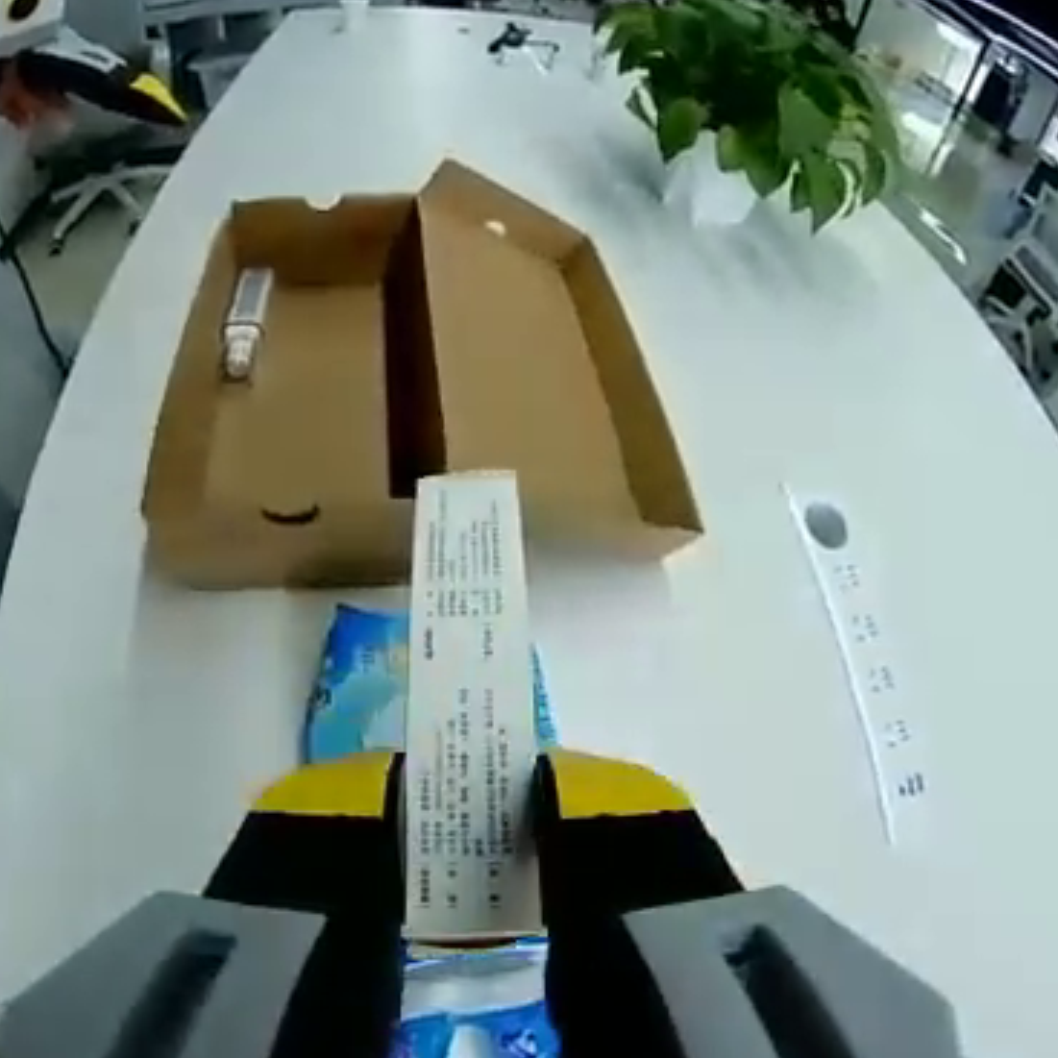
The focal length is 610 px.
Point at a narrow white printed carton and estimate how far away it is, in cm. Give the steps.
Position in the image: (471, 673)
Endpoints: (406, 706), (539, 708)
Apparent size = sqrt((539 - 406)^2 + (708 - 706)^2) = 133 px
True size: about 2.8 cm
Distance from the camera = focal length * true size / apparent size = 610 * 2.8 / 133 = 12.8 cm
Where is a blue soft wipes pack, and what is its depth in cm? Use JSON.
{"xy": [364, 681], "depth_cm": 28.4}
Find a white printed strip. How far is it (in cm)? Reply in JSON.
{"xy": [860, 658], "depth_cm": 35.4}
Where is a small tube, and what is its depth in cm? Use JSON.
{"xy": [243, 327], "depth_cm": 42.2}
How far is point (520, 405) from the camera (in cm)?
36.5
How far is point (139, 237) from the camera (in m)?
0.533
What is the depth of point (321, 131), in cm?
70.4
